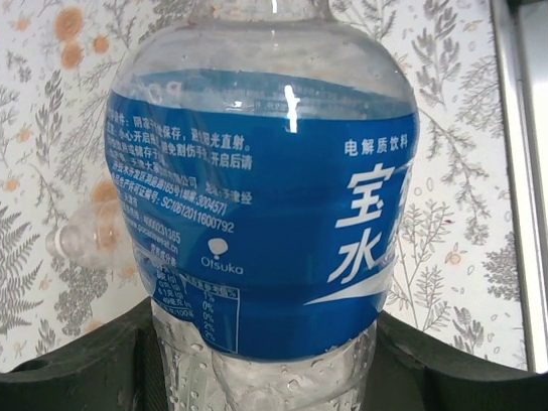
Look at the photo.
Question: Name the side of the metal frame rail @ <534, 181> where the blue-labelled bottle @ <262, 191> is, right or left.
Answer: left

Question: From the camera's spot, on which side of the metal frame rail @ <534, 181> should I tell someone to look for the blue-labelled bottle @ <262, 191>, left or right?
Answer: left

Question: Assuming they are the same real size, which would fill more of this camera's frame, the metal frame rail @ <534, 181> or the blue-labelled bottle @ <262, 191>?
Answer: the blue-labelled bottle

